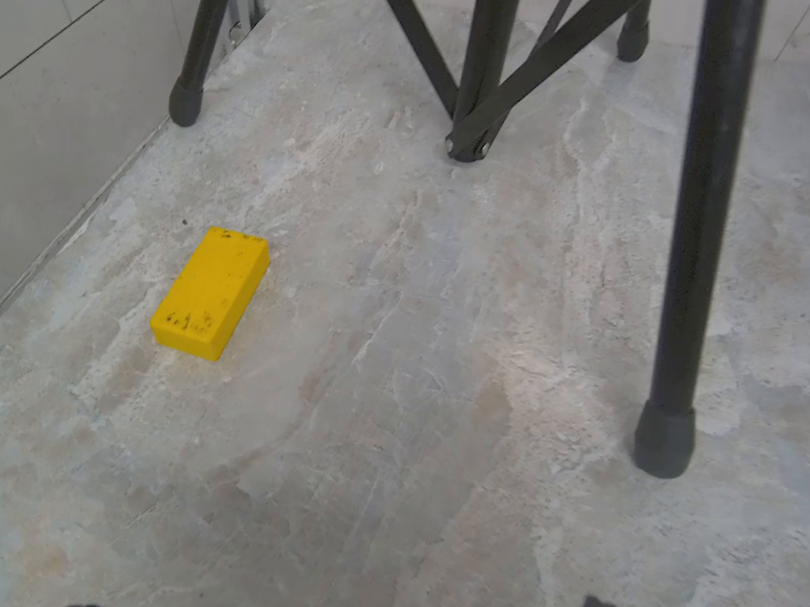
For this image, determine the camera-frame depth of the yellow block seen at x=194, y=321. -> 21.6 centimetres
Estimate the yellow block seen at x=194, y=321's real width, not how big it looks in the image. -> 3.4 centimetres
